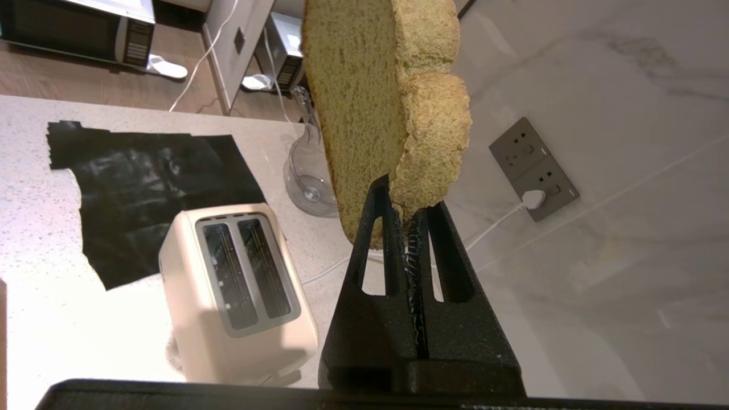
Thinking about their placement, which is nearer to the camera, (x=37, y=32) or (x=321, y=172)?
(x=321, y=172)

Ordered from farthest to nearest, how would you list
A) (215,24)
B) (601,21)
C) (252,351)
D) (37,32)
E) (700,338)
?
(215,24) > (37,32) > (601,21) > (700,338) > (252,351)

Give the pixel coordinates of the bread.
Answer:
(387,107)

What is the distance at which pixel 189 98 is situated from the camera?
170.9cm

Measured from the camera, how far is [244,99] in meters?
1.823

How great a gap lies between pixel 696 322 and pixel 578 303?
5.81 inches

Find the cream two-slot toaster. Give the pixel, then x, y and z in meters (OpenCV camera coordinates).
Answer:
[240, 291], at (-0.140, 0.096, 0.411)

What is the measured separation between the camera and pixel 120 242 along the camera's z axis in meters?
0.516

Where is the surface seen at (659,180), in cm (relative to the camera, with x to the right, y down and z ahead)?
(41.8, -3.6, 51.2)

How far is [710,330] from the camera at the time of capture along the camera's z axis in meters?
0.476

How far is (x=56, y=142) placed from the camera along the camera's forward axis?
0.533 m

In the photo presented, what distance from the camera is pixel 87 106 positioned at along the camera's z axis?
0.585m

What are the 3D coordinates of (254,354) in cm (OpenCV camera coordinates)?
(-11.7, 15.8, 38.8)

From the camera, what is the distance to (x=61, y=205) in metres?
0.499

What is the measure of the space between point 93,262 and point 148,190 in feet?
0.440

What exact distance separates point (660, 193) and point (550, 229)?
0.540 feet

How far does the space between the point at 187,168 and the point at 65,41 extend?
50.42 inches

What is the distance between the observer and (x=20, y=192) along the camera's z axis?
48.0cm

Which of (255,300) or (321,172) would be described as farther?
(321,172)
